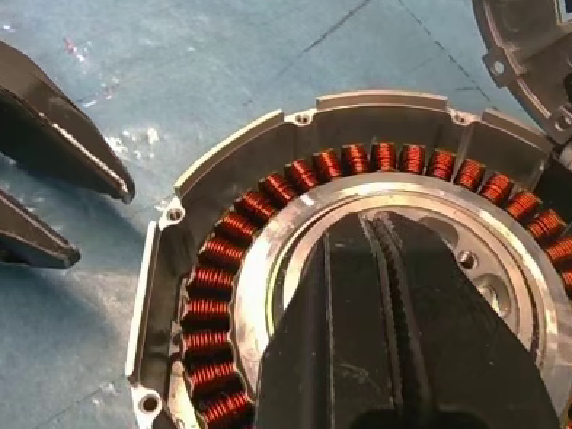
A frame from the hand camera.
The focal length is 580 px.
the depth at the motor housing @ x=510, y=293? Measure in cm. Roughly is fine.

11 cm

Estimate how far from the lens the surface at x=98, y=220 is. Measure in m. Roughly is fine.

0.15 m

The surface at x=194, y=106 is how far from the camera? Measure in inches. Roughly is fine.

7 in

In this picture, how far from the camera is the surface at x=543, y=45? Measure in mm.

110 mm

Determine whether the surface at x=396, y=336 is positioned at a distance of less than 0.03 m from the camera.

no

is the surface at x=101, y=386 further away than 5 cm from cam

yes

